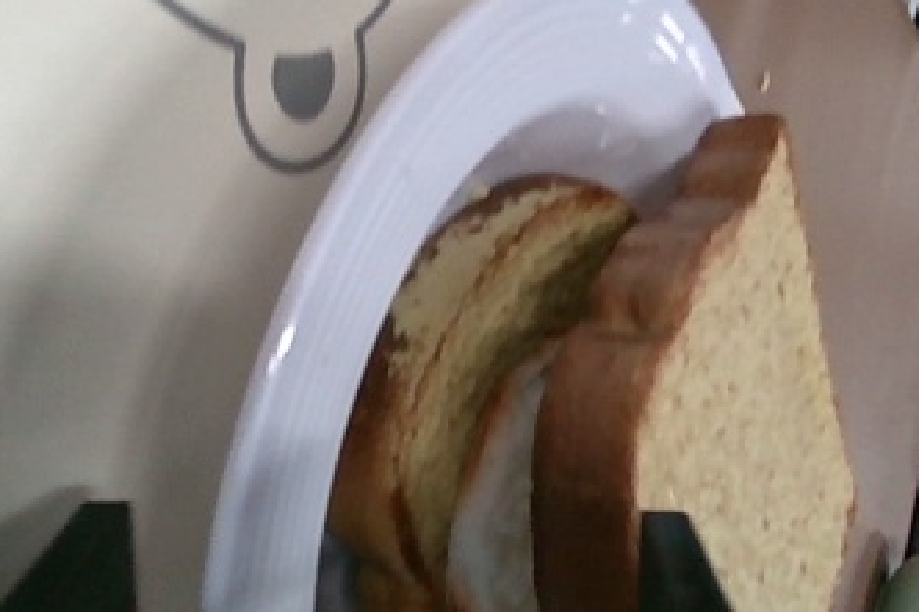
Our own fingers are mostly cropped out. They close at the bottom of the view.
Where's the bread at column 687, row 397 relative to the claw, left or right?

Right

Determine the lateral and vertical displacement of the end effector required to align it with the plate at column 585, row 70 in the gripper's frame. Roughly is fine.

Right 0.04 meters, up 0.08 meters

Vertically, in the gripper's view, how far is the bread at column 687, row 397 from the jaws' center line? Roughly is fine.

Up 0.02 meters

